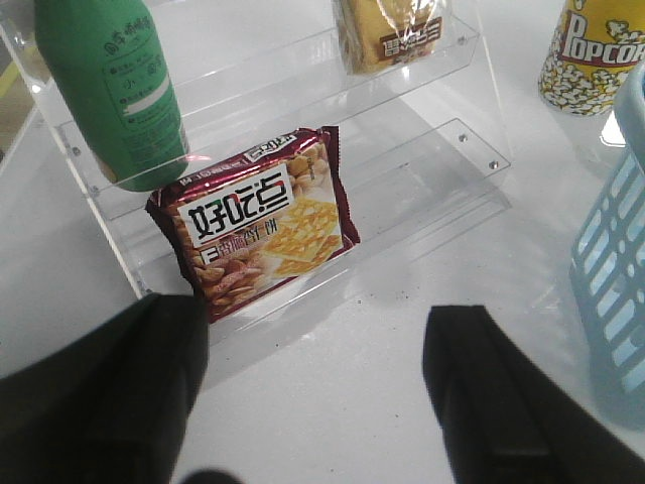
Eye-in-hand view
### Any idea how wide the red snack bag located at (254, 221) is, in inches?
5.2in

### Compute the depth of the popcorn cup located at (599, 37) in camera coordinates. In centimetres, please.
47.8cm

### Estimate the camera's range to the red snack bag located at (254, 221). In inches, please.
13.9in

